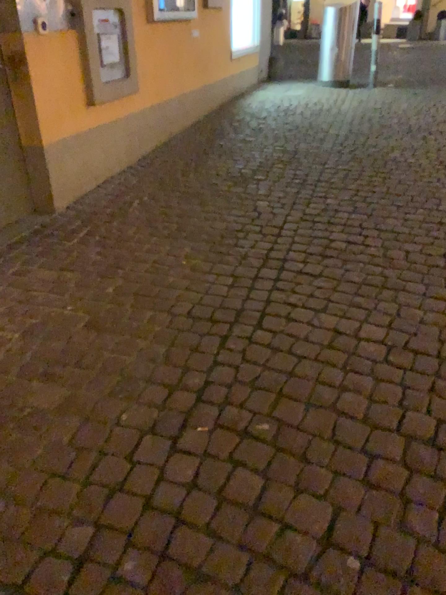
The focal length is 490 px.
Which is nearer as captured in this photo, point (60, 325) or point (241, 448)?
point (241, 448)

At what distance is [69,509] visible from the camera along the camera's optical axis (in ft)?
4.43

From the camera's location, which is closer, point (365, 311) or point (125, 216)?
point (365, 311)

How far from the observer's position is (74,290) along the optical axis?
7.65 ft

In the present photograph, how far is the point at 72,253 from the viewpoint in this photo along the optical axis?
2.68 m

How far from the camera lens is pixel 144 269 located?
2518 millimetres

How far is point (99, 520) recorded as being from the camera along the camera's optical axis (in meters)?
1.32

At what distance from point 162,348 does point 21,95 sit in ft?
6.23

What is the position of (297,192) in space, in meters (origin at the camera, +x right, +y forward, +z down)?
(0.54, 3.48, -0.70)

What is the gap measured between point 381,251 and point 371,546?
1.72 m

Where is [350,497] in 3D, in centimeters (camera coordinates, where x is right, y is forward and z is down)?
(36, 134, 57)

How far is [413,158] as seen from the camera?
4.05 meters

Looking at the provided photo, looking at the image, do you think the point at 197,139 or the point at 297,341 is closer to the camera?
the point at 297,341

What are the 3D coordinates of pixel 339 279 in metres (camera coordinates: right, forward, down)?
(0.58, 2.40, -0.06)

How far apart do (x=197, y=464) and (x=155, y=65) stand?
3.85m

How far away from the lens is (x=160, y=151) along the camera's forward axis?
14.4 ft

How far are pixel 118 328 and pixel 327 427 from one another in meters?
0.98

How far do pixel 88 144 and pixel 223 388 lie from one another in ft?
7.81

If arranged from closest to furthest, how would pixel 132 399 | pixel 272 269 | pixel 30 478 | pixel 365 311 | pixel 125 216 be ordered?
pixel 30 478, pixel 132 399, pixel 365 311, pixel 272 269, pixel 125 216

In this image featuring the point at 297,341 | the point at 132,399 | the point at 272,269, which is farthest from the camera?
the point at 272,269

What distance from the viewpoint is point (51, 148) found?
9.93 feet

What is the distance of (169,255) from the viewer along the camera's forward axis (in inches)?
105

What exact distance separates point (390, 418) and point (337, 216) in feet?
5.78
